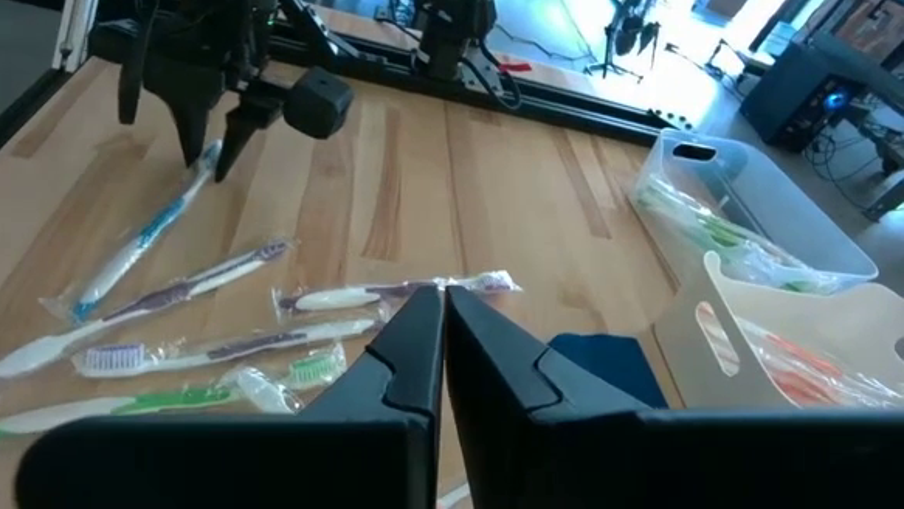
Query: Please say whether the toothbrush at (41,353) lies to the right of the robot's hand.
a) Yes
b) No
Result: b) No
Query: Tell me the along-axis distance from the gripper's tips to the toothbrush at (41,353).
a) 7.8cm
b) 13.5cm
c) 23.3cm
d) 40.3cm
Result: b) 13.5cm
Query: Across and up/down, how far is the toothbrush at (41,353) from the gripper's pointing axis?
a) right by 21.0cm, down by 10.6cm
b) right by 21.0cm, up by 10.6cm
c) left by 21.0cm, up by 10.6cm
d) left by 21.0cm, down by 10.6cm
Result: d) left by 21.0cm, down by 10.6cm
